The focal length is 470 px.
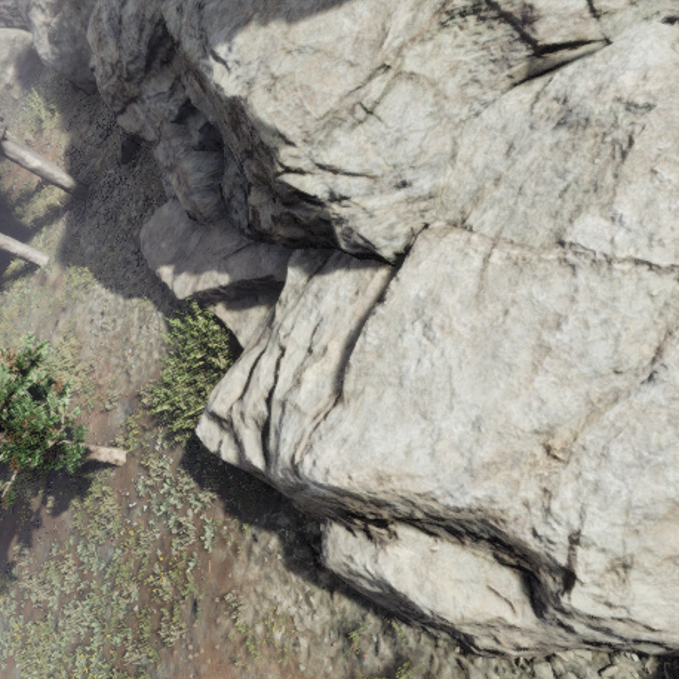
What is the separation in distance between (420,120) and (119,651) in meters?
8.66

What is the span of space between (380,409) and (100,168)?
1240 cm

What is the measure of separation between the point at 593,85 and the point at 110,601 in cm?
954

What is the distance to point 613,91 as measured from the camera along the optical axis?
13.8 ft

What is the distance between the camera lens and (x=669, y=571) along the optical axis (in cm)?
374

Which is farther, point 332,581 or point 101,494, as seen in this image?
point 101,494

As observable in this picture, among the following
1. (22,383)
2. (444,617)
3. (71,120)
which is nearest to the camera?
(444,617)

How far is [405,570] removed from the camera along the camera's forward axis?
14.9 feet

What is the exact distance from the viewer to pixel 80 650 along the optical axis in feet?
24.9

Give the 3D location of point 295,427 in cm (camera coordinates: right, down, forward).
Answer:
(-45, 91, 477)

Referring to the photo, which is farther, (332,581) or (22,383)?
(22,383)

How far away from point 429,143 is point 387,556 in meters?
4.14

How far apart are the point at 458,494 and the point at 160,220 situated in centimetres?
778

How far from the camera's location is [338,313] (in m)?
5.23

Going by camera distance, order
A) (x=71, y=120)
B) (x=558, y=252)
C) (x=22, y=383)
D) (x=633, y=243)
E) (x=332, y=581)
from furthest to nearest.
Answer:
(x=71, y=120) > (x=22, y=383) > (x=332, y=581) > (x=558, y=252) > (x=633, y=243)

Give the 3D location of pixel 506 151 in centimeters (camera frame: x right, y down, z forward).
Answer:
(158, -178, 470)

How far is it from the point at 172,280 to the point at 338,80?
496 cm

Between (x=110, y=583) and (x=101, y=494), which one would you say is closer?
(x=110, y=583)

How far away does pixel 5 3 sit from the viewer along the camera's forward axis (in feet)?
58.8

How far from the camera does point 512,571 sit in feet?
14.2

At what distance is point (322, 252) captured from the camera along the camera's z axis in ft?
19.1

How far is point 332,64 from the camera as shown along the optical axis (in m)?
4.83

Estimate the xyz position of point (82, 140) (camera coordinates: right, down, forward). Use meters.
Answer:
(-7.83, -6.02, 14.28)
